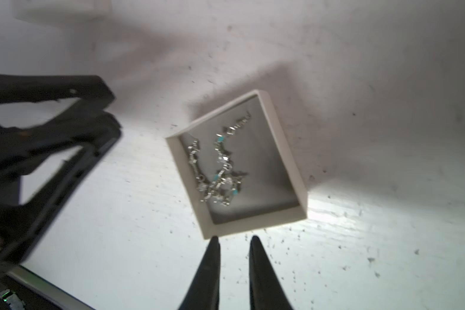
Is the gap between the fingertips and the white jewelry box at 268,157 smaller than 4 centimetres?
No.

